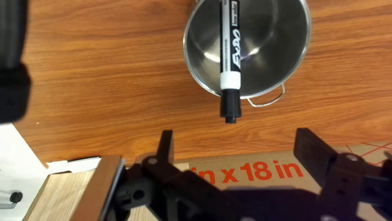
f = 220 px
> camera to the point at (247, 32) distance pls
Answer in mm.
211 mm
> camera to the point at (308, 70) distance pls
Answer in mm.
258 mm
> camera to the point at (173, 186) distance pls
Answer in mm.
88 mm
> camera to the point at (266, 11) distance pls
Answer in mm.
196 mm
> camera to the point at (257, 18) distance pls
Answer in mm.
202 mm
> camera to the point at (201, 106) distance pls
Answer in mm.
283 mm
